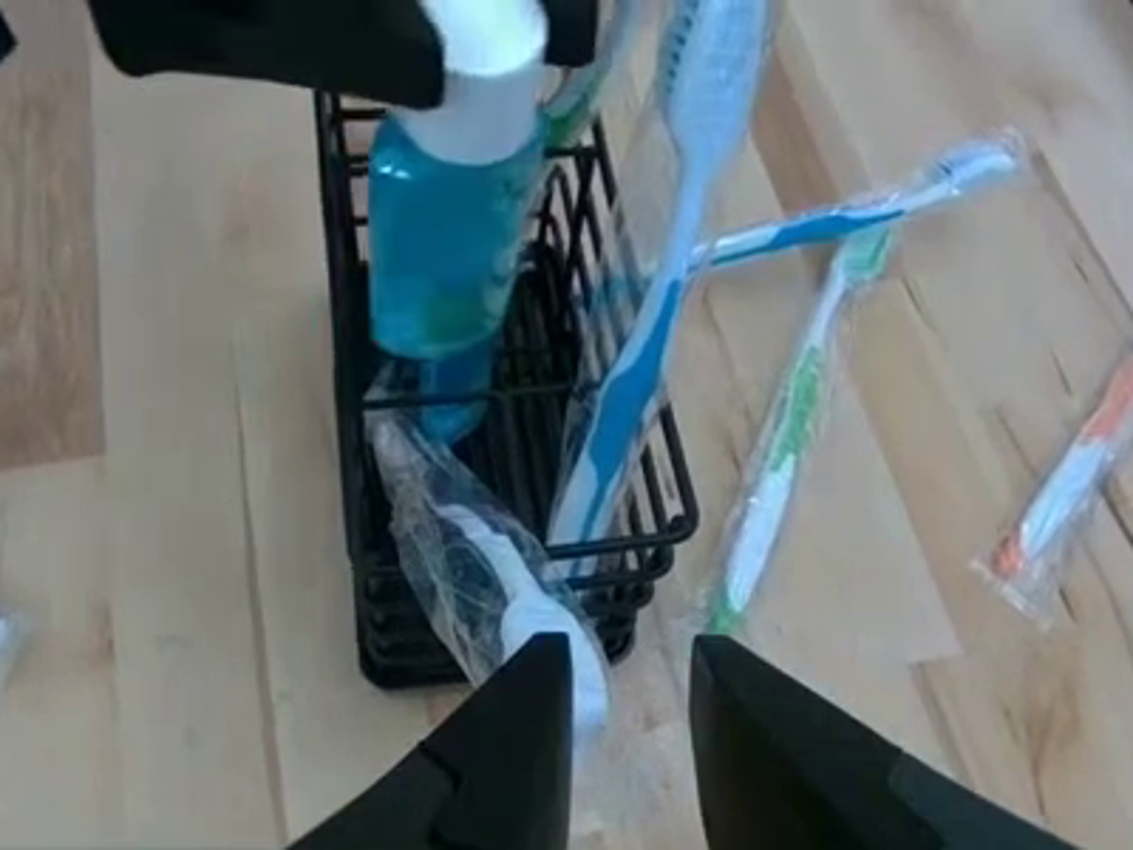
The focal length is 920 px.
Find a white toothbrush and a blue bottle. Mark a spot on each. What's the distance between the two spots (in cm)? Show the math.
White toothbrush: at (709, 58), depth ≈ 14.5 cm
Blue bottle: at (460, 154), depth ≈ 15.0 cm
Offset across the image ≈ 4.2 cm
Depth offset = 15.0 - 14.5 = 0.5 cm
Distance = √(offset across the image² + depth offset²) = √(4.2² + 0.5²) = 4.2 cm
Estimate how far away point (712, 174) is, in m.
0.158
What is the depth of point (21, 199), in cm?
33.3
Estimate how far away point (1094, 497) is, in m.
0.332
